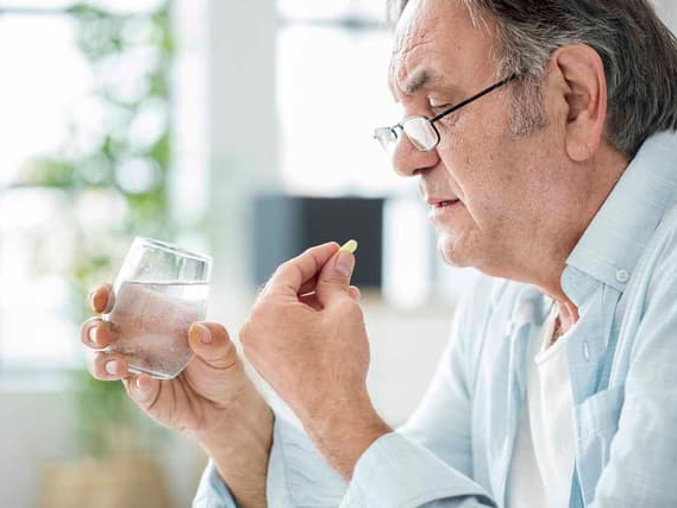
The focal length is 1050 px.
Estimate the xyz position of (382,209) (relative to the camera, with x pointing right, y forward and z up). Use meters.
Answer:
(0.20, 4.86, 0.20)

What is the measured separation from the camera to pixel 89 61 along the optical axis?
198 inches

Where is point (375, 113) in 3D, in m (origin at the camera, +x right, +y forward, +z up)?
(0.21, 6.06, 0.81)

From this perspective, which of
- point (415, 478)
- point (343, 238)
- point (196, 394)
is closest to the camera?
point (415, 478)

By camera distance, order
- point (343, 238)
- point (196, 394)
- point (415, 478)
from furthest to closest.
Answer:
point (343, 238) → point (196, 394) → point (415, 478)

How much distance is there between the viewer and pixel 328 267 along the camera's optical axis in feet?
4.91

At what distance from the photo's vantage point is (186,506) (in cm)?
511

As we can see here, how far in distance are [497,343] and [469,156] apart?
393 mm

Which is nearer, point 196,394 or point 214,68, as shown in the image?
point 196,394

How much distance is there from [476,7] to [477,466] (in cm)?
79

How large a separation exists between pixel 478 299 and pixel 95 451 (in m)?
3.33

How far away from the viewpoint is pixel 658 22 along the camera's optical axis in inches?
61.8

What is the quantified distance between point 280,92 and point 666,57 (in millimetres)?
4196

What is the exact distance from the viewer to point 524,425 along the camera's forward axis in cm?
174

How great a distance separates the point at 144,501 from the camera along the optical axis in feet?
15.6

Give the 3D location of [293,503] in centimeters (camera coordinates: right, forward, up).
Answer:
(-7, 163, -39)

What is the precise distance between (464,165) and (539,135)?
0.12 m

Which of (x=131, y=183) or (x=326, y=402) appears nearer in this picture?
(x=326, y=402)

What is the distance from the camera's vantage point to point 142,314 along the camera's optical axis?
1.38 metres

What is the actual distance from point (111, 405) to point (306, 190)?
5.78 feet

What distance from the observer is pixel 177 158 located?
5271 millimetres

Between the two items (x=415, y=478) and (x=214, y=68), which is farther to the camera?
(x=214, y=68)

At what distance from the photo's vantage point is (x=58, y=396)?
5135 millimetres
